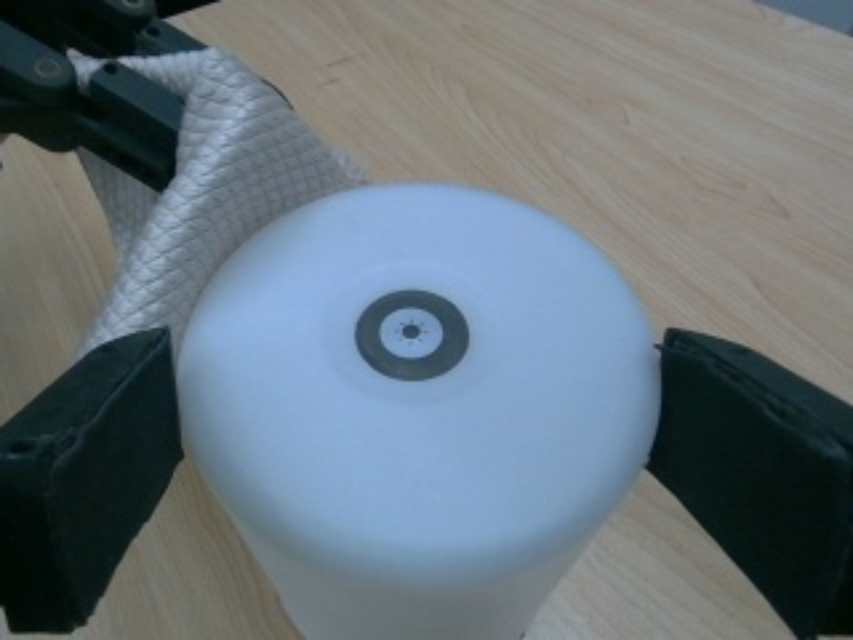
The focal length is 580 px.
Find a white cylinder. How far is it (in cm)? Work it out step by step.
Pixel: (417, 374)
Edges: (182, 412), (657, 412)
Apparent size = 657 − 182 = 475 px
Real size ≈ 6.9 cm
Distance from the camera = focal length × real size / apparent size = 580 × 6.9 / 475 = 8.4 cm
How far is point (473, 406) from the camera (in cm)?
8.0
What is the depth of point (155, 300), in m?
0.10
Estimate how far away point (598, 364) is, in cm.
8.3
